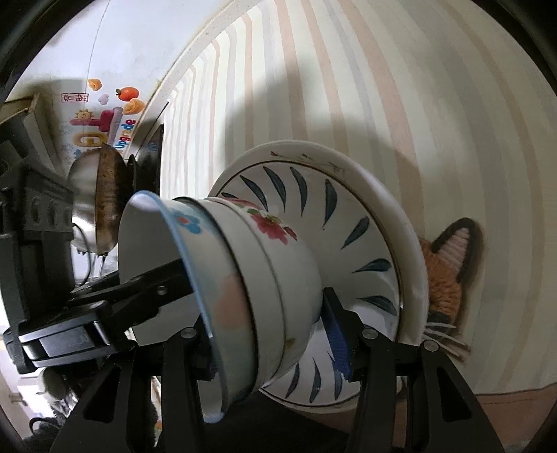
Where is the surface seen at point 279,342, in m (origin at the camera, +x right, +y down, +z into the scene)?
(0.001, 0.046, 0.086)

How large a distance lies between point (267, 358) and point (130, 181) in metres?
0.52

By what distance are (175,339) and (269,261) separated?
5.2 centimetres

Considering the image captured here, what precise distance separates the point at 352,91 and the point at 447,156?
87mm

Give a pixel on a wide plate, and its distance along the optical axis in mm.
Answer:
(366, 216), 112 mm

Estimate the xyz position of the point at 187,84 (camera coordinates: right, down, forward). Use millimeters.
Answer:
(-180, -310, 327)

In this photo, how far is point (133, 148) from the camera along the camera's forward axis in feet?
2.06

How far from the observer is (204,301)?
6.5 centimetres

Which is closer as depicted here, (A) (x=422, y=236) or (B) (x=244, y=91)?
(A) (x=422, y=236)

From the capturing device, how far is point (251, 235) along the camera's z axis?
9.1 cm

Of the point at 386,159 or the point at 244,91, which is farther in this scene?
the point at 244,91

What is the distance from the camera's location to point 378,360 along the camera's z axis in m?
0.06

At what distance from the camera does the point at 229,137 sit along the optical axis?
23.8cm

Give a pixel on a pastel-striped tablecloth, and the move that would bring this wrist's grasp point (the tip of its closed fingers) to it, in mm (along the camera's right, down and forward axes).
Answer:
[383,87], offset (77, -146, -14)

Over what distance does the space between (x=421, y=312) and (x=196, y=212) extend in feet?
0.39

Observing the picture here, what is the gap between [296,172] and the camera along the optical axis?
14.0cm

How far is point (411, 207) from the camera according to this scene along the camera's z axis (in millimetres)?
118

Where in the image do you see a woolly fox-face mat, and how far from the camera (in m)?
(449, 272), 0.101 m

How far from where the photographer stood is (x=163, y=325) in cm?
14.2

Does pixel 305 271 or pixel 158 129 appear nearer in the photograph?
pixel 305 271
